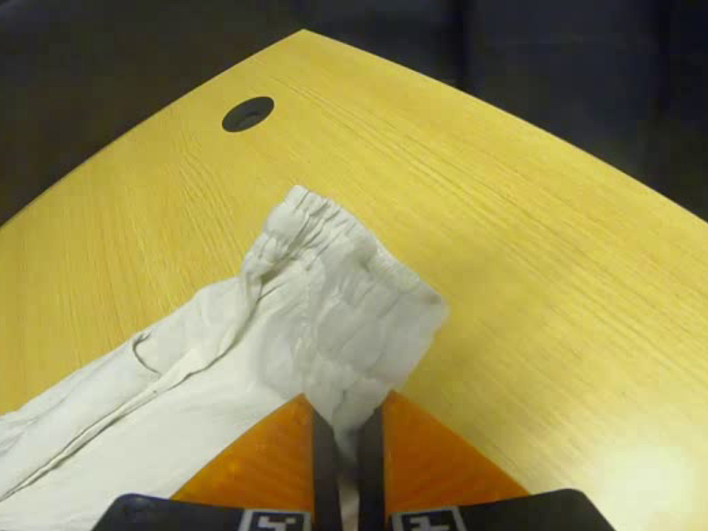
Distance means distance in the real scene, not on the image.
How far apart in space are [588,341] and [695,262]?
0.252 feet

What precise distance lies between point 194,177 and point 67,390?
8.22 inches

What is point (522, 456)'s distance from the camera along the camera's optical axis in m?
0.15

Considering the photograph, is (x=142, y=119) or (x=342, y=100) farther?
(x=142, y=119)

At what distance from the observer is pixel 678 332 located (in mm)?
156

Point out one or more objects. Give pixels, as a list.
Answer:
- gathered waist [346,286]

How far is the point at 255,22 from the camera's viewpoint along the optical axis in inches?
16.39

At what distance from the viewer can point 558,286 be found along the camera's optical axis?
0.619 feet

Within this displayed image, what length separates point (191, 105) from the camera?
0.42 meters

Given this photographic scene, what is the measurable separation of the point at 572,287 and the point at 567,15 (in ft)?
1.27

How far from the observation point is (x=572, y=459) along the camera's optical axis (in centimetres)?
14.2

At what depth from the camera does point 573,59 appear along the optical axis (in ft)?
1.31

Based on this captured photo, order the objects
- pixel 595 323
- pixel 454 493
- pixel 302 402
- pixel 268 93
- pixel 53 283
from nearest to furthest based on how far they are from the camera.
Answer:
pixel 454 493, pixel 302 402, pixel 595 323, pixel 53 283, pixel 268 93

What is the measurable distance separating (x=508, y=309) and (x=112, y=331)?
23.5cm

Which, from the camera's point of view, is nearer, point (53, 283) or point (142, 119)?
point (53, 283)

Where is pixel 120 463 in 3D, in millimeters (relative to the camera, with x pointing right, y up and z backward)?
(-110, -114, -171)

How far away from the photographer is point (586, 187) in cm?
21.6

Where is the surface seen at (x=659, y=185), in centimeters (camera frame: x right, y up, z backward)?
(39.4, 9.9, -45.3)
